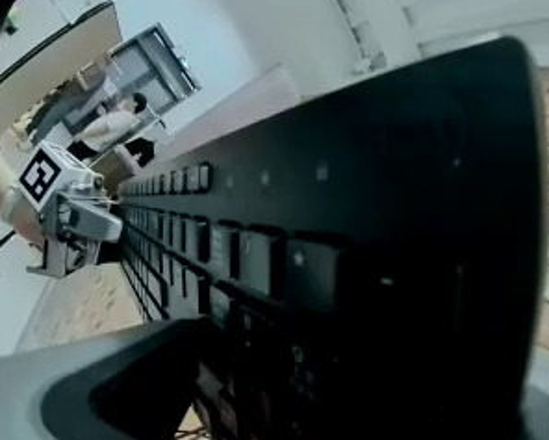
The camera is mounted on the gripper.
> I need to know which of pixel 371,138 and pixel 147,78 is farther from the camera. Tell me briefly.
Pixel 147,78, it's more distant.
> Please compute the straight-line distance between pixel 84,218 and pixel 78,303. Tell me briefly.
About 1.301 metres, straight-line.
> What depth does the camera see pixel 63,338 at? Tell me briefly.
It's about 1.053 metres away.
